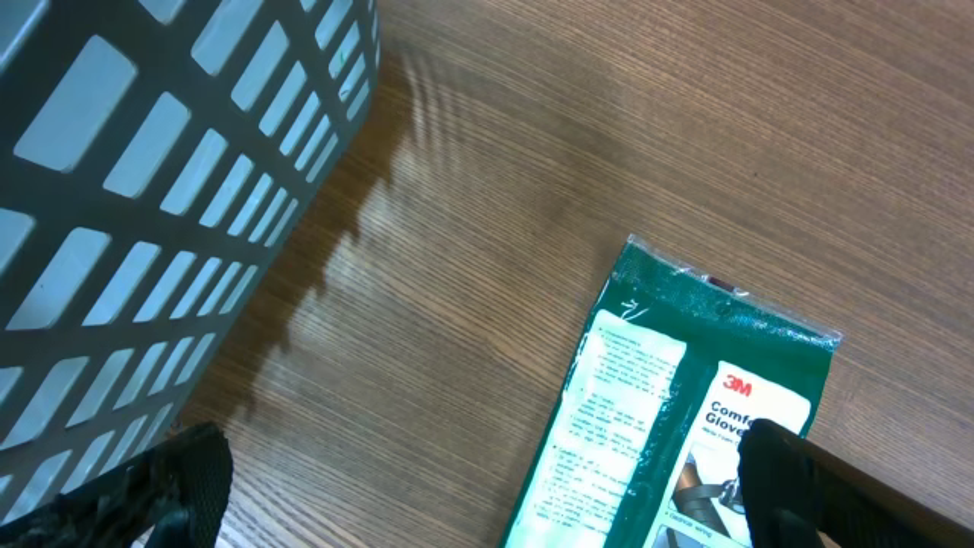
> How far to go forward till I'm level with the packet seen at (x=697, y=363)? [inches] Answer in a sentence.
The forward offset of the packet seen at (x=697, y=363) from the gripper's fingertips along the gripper's pointing direction is 5.9 in.
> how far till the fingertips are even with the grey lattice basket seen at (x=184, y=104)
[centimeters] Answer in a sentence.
The axial distance from the jaws to the grey lattice basket seen at (x=184, y=104) is 5.7 cm.
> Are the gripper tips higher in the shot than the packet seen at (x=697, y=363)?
No.
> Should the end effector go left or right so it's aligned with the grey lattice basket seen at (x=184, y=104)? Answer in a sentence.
In this image, the grey lattice basket seen at (x=184, y=104) sits on the gripper's left.
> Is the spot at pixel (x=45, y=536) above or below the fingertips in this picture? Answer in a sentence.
In the picture, the spot at pixel (x=45, y=536) is below the fingertips.
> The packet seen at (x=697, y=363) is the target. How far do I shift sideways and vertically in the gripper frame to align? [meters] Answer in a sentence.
Move the gripper 0.114 m to the right and 0.089 m down.
